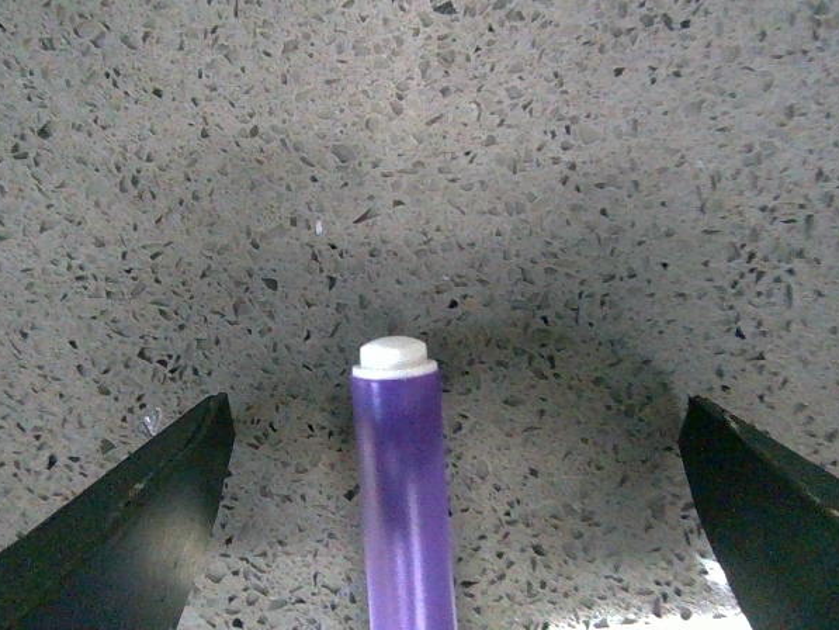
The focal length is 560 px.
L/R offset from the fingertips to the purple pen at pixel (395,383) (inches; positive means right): -0.4
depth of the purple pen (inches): 3.6
